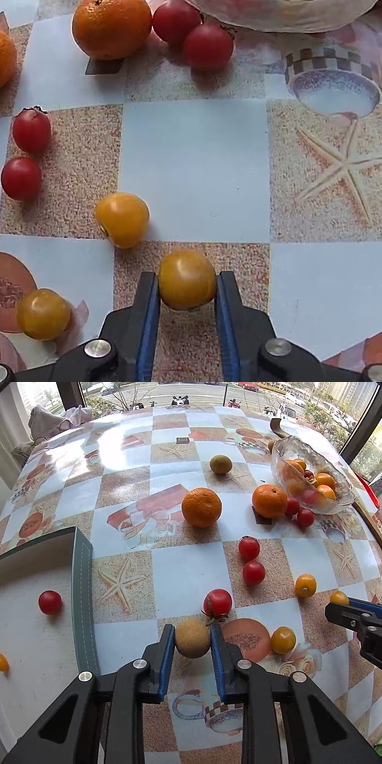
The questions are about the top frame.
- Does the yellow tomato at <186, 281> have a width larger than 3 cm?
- No
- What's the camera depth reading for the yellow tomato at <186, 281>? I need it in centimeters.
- 11.3 cm
